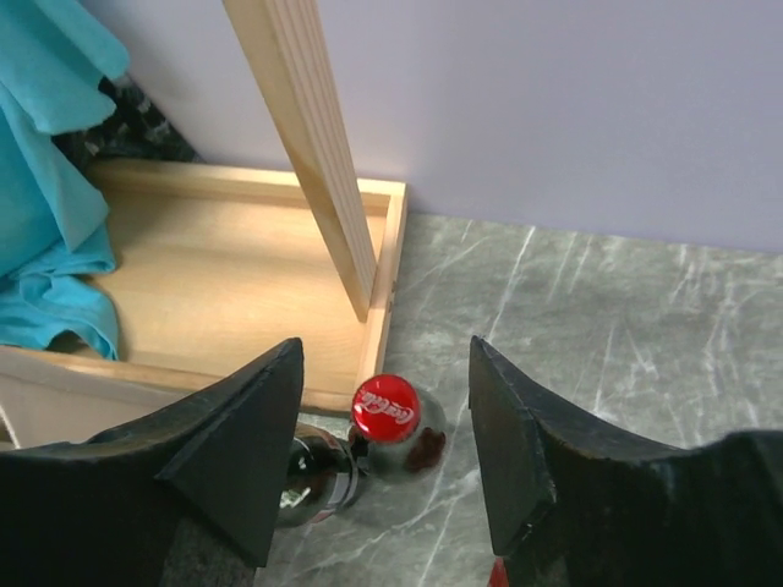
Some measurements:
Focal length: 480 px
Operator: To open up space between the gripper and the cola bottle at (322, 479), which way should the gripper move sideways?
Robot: right
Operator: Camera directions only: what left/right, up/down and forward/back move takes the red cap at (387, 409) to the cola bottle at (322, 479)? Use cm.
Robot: left by 3.9 cm / down by 6.0 cm / forward by 8.0 cm
